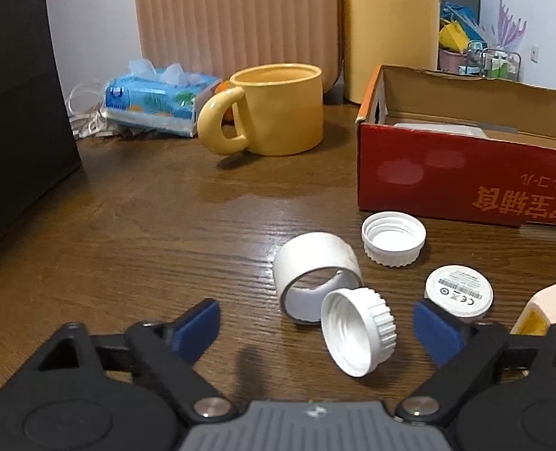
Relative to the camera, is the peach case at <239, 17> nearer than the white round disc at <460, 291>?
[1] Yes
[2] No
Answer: 2
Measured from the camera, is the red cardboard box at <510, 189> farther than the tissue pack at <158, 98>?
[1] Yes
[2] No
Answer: 2
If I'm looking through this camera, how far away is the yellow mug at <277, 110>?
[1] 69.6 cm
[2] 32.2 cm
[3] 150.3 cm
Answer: 2
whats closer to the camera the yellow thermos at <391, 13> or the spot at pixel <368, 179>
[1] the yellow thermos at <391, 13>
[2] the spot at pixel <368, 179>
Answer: 2
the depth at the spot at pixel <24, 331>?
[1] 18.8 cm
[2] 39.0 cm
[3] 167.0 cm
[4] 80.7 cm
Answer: 1
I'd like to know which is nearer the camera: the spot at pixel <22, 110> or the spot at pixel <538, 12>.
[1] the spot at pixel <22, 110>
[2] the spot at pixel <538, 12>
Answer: 1
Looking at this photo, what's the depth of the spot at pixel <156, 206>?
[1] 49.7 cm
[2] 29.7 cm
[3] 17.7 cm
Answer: 2
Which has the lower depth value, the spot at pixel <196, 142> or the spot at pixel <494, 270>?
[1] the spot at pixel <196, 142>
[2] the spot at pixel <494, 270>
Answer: 2
